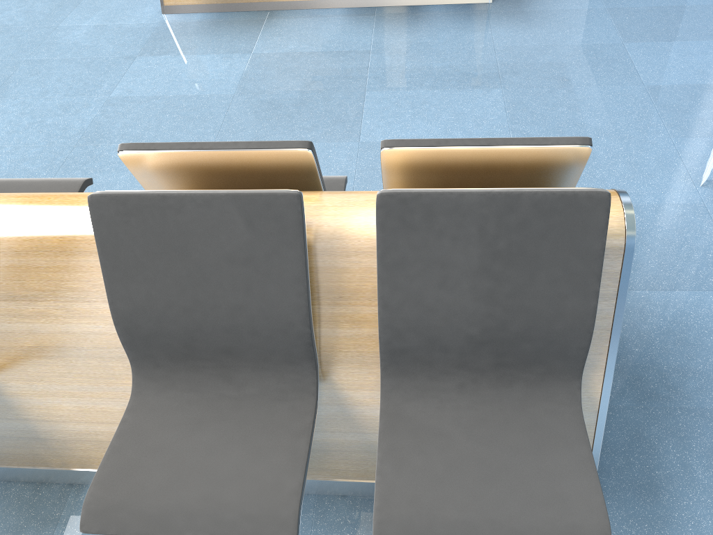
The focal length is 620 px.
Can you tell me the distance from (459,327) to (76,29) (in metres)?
3.97

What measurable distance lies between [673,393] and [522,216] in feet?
3.41

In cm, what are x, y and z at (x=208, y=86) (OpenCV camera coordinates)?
(-85, -104, 355)

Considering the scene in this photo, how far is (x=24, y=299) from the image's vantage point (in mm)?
1596

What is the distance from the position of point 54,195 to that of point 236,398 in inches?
27.5

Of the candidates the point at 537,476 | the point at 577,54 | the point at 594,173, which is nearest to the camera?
the point at 537,476

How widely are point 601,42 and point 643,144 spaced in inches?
41.5

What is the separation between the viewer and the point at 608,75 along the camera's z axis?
3.35 m

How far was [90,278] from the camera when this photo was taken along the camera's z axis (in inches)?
61.0

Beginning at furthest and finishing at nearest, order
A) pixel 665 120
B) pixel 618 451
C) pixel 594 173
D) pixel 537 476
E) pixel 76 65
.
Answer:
1. pixel 76 65
2. pixel 665 120
3. pixel 594 173
4. pixel 618 451
5. pixel 537 476

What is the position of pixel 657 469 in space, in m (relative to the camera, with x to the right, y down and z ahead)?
(0.87, 0.58, 1.78)

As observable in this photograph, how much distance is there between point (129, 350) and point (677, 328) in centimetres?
177

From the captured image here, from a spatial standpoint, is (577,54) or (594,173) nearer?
(594,173)

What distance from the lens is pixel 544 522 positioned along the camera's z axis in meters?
1.29

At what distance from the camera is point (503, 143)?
1432 millimetres

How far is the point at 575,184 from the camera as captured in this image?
1563mm

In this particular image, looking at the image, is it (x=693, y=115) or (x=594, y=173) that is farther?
(x=693, y=115)

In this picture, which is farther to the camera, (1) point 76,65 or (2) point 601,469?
(1) point 76,65

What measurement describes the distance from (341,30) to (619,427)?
9.91 ft

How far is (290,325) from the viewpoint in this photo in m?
1.47

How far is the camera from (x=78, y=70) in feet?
12.5

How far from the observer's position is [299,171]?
1.56 meters

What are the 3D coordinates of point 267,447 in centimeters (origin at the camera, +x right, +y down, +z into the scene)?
(-21, 43, 147)
